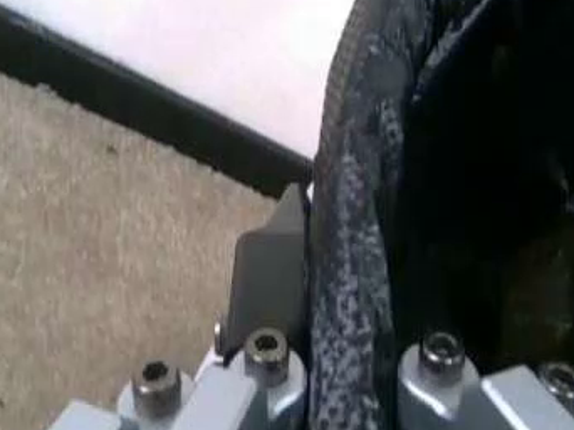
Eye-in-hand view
Q1. Identify the one closer to the camera: the spot at pixel (279, 331) or the spot at pixel (195, 26).
A1. The spot at pixel (279, 331).

Q2. Compute the norm of the vector from the spot at pixel (103, 190) to the spot at pixel (195, 26). A rough figure will do.
A2. ~6 inches.

Q3. The spot at pixel (210, 39) to the spot at pixel (31, 0), how far? A rough figure will do.
A3. ~6 inches.

Q4. how far between the spot at pixel (279, 331) and the spot at pixel (32, 232)
A rough figure will do.
A4. ~16 inches.

Q5. Camera distance of the spot at pixel (32, 232)? A rough figure will do.
A5. ~18 inches.

Q6. camera to the spot at pixel (103, 190) distance pls
A rough figure will do.
A6. ~20 inches.

